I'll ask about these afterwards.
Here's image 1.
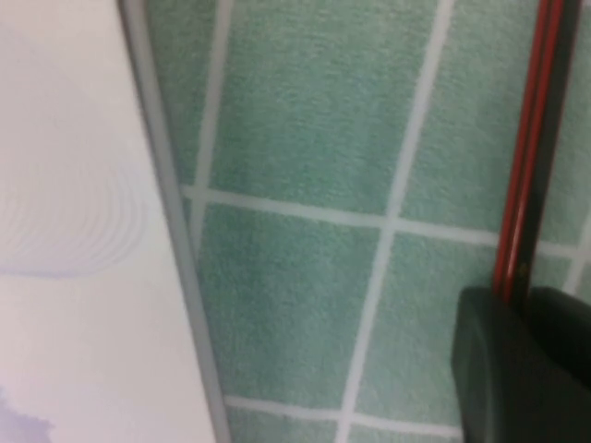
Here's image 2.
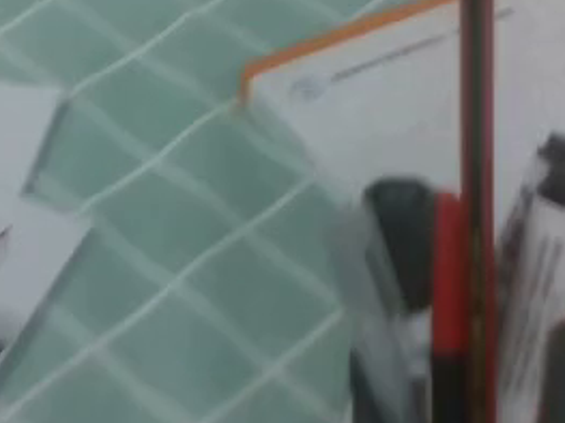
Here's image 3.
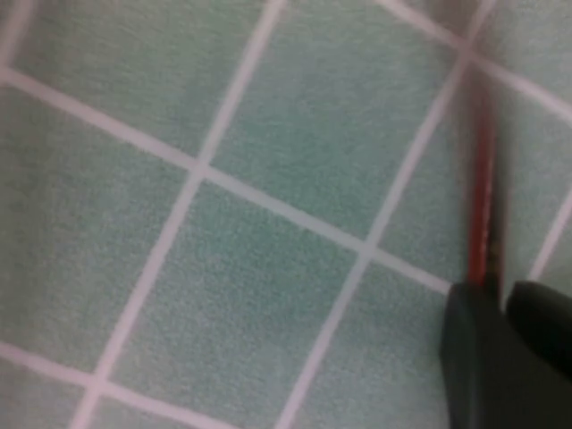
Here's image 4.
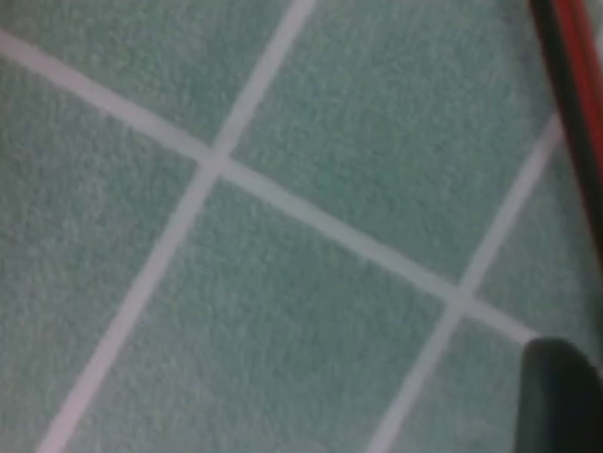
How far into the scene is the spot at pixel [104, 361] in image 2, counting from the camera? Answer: 44.0 cm.
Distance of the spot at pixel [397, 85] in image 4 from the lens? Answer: 12.4 cm.
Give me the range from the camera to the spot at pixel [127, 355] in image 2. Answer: 44.3 cm.
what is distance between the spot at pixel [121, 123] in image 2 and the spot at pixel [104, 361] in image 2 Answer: 11.4 cm.
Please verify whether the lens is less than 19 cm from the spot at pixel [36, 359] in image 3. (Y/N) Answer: Y.
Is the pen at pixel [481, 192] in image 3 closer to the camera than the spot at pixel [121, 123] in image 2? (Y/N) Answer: Y.
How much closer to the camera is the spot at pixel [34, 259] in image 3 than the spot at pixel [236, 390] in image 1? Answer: 2.4 cm.
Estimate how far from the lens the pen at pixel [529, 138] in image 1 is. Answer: 10.6 cm.
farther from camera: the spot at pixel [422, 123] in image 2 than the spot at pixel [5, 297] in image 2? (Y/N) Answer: Y.
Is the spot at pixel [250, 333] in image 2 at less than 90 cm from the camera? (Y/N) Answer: Y.
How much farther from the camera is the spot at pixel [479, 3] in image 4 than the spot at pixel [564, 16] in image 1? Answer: 2.7 cm.
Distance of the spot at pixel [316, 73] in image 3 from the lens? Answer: 11.0 cm.
